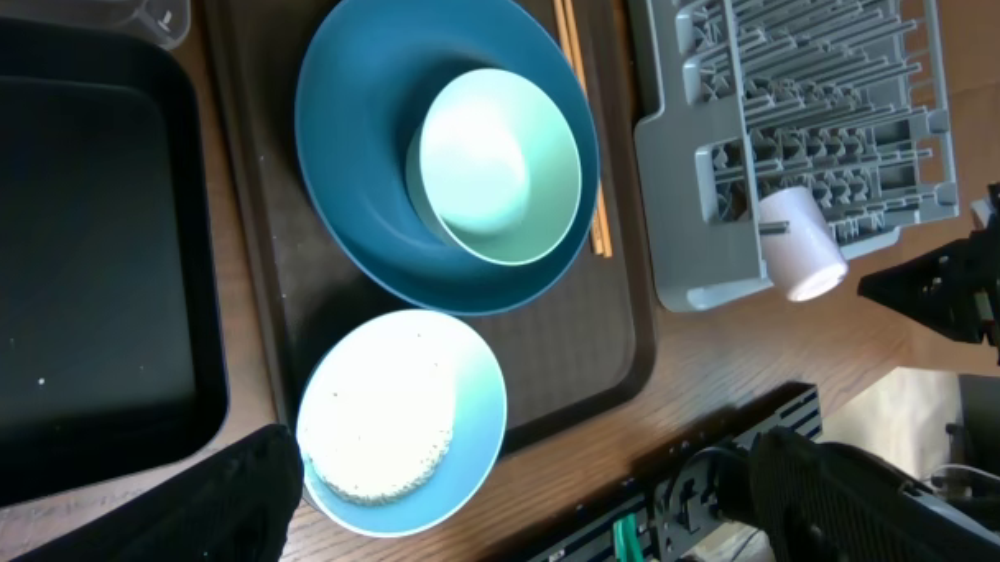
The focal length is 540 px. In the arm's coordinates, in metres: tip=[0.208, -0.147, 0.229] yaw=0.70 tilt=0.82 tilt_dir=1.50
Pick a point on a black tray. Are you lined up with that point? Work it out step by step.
Black tray: at (111, 365)
Going straight down, the gripper lands at: (255, 360)
Gap right in the picture ~ -0.062 m
Gap up in the picture ~ 0.000 m
Picture right, in the arm's axes = (cos(yaw), sin(yaw)) = (cos(0.70), sin(0.70)) = (0.765, 0.644)
Picture up, in the arm's axes = (-sin(yaw), cos(yaw)) = (-0.644, 0.765)
Move = gap right * picture right + gap up * picture up = -0.062 * (0.765, 0.644) + 0.000 * (-0.644, 0.765) = (-0.047, -0.040) m
Goal = tip + move = (0.208, -0.147) + (-0.047, -0.040) = (0.161, -0.187) m
Distance to move = sqrt((-0.047)**2 + (-0.040)**2) = 0.062 m
Lined up (within 0.02 m)? 0.062 >= 0.02, so no
